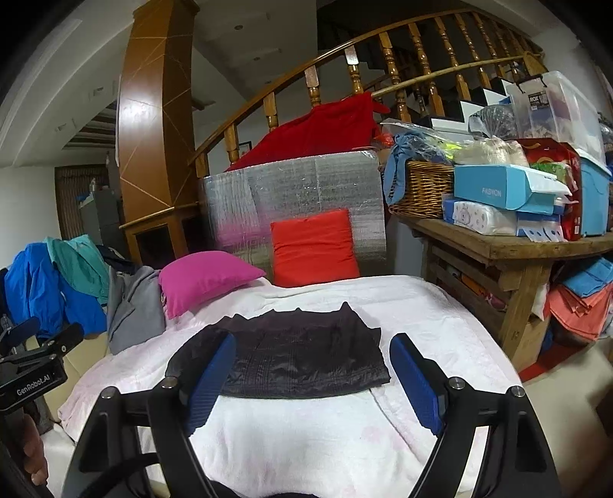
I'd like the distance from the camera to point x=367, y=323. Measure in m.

0.641 m

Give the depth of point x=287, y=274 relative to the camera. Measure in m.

1.051 m

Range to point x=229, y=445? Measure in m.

0.321 m

